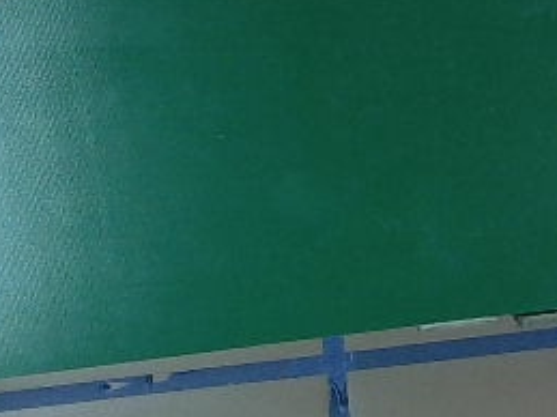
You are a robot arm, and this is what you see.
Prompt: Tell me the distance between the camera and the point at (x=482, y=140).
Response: 14.8 inches

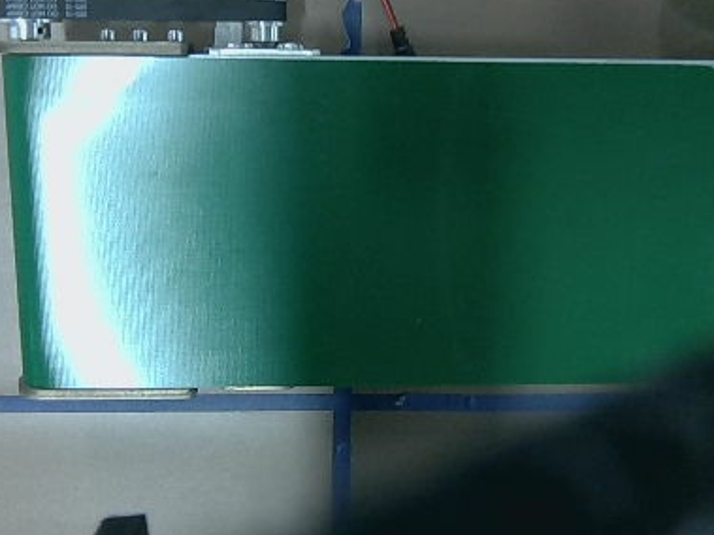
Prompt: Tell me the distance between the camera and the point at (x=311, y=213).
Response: 15.2 inches

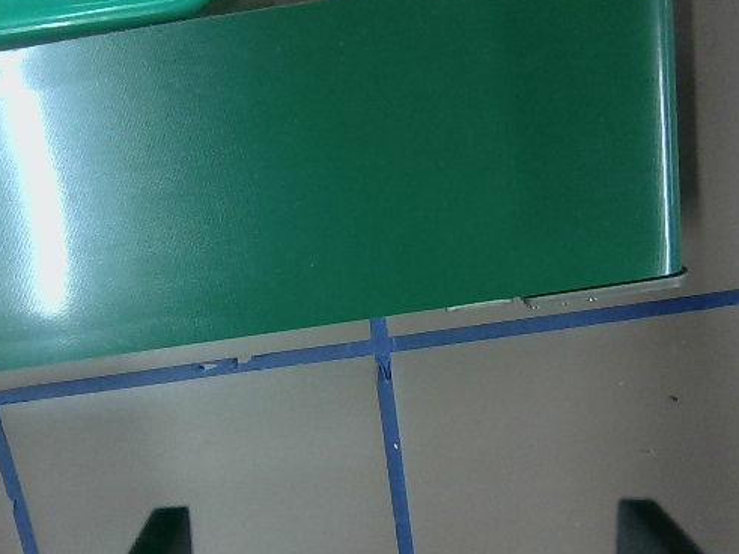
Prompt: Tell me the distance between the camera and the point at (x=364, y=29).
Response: 12.1 inches

